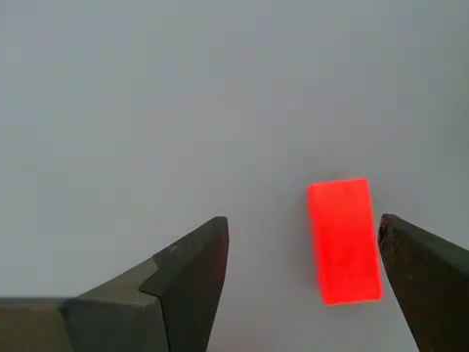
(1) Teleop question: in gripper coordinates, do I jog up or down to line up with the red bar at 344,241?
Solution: It's down in the gripper's frame.
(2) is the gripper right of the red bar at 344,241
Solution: no
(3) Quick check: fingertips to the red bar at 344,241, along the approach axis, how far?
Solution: 4.2cm in the pointing direction.
